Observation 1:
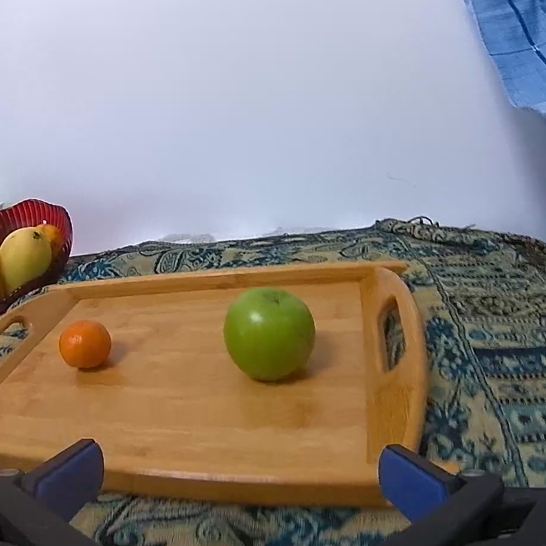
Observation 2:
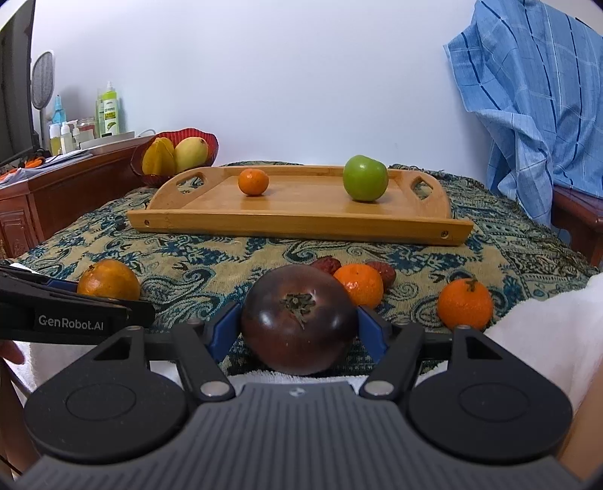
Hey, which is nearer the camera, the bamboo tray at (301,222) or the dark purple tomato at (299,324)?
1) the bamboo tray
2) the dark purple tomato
2
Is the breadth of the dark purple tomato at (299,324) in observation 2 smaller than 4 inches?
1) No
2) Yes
2
